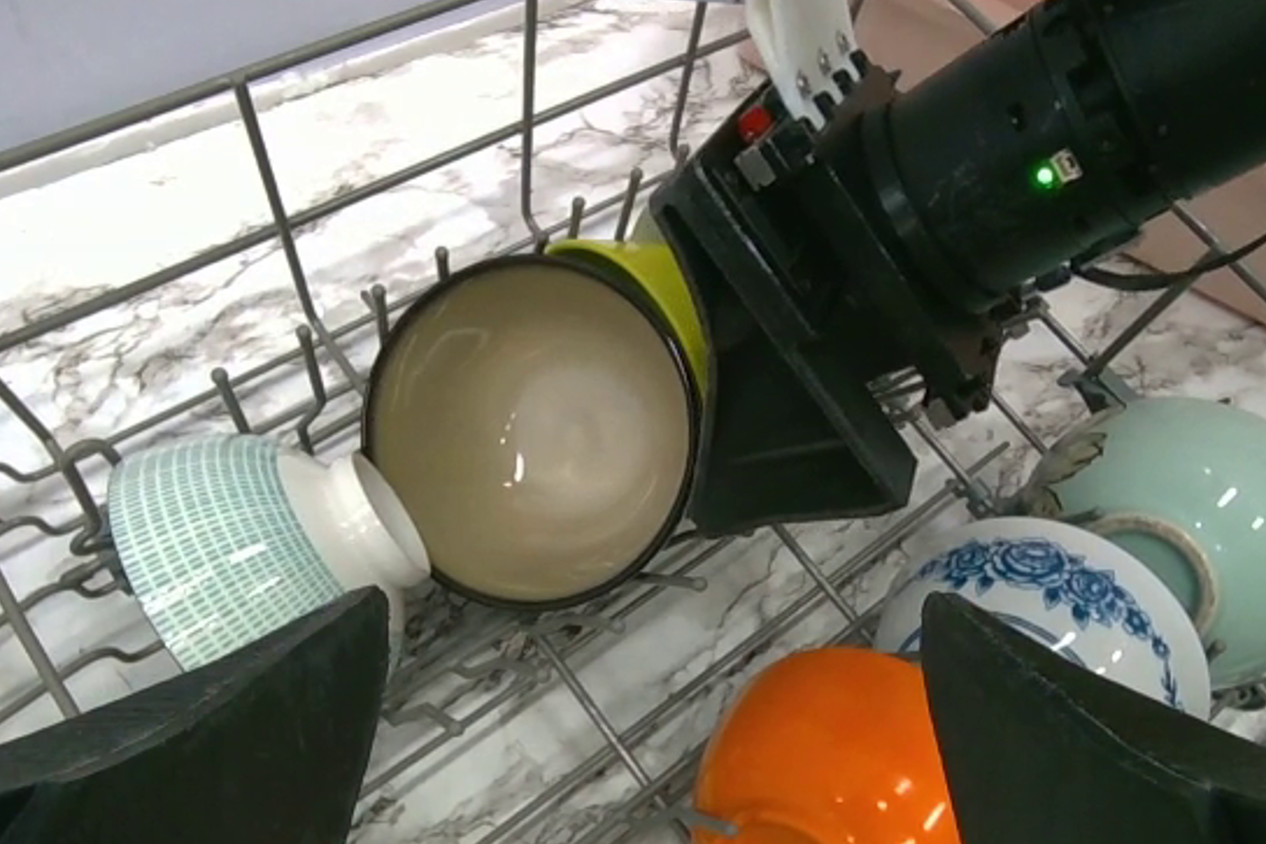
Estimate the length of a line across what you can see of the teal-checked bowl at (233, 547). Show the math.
Real span ≈ 8.6 cm
Edge pixels: (114, 549), (426, 553)
Span in the image = √((426 − 114)² + (553 − 549)²) = 312 px
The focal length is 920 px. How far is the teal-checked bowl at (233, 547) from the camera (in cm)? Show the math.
Depth = focal length × real span / span in the image = 920 × 8.6 / 312 = 25.4 cm
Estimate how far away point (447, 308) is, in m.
0.323
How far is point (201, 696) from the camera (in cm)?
9.8
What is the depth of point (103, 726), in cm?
9.0
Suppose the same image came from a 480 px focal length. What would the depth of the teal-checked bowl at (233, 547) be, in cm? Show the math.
Depth = focal length × real span / span in the image = 480 × 8.6 / 312 = 13.2 cm
